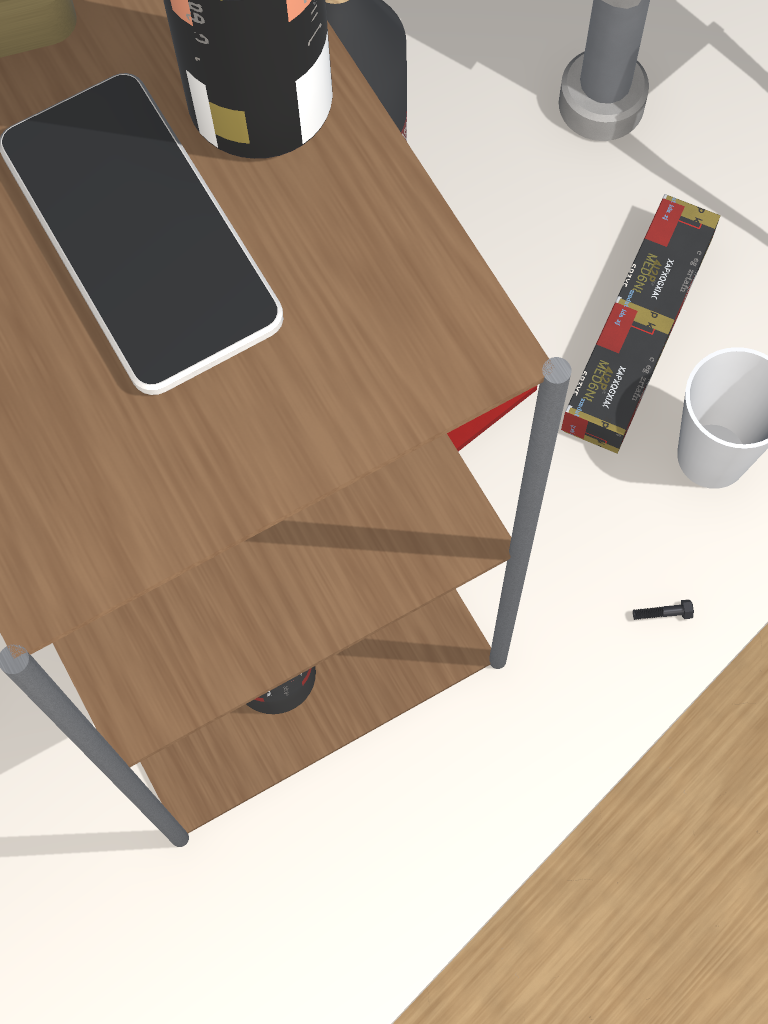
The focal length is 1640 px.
Which object lies further away from the lens, the phone near (x=140, y=233) or the cup near (x=726, y=414)?

the cup

Check: the box near (x=640, y=324) nearer than 0.53 metres to camera? Reply YES or NO.

NO

Is the bolt near (x=666, y=611) at less than 2.7 metres from the camera? Reply YES or NO.

YES

How far into the scene is the surface at (x=628, y=302), counting from the camera, in m?

1.229 metres

